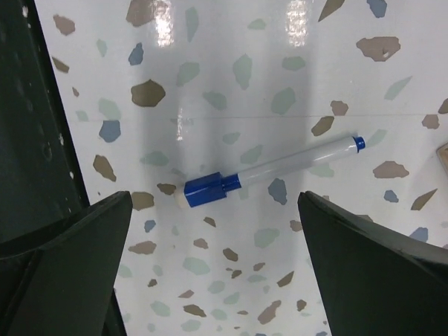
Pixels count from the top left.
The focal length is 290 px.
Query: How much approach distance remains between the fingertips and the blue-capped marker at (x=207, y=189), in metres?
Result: About 0.016 m.
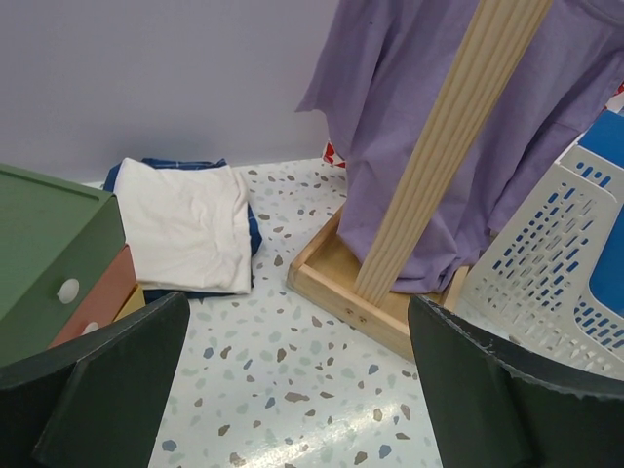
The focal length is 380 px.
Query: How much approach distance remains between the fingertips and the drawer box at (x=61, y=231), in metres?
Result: About 0.137 m.
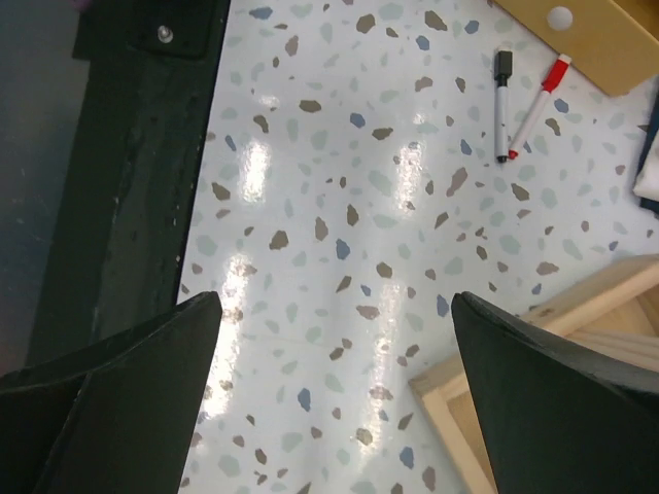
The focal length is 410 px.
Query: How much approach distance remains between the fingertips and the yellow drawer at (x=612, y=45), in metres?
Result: About 0.273 m.
